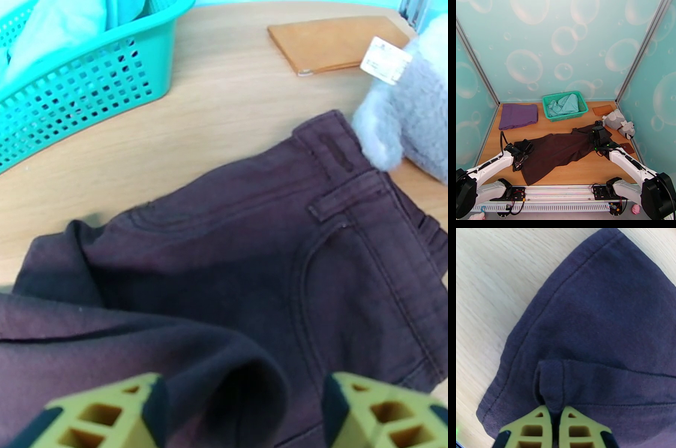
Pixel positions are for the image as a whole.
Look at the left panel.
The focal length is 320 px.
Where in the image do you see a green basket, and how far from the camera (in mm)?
[50,110], 219 mm

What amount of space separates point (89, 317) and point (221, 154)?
0.510 ft

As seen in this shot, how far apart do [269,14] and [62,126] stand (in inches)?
11.02

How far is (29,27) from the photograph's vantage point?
8.47 inches

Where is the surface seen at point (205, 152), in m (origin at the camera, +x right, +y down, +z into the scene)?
(-0.015, -0.056, 0.247)

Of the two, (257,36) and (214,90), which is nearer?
(214,90)

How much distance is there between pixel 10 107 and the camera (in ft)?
0.615

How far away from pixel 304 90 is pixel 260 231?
0.157 metres

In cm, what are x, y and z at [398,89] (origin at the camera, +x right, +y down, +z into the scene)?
(10.9, -8.7, 16.4)

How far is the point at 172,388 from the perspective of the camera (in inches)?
4.58

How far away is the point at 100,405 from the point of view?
6.9 cm

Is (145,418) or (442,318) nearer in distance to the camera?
(145,418)

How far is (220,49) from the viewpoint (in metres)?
0.301

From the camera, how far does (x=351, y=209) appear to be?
0.183m

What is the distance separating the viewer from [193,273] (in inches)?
7.47

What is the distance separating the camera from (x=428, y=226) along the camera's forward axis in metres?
0.190

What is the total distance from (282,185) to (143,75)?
0.479 feet

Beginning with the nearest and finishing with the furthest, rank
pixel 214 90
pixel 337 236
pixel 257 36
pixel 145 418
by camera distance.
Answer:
pixel 145 418 → pixel 337 236 → pixel 214 90 → pixel 257 36
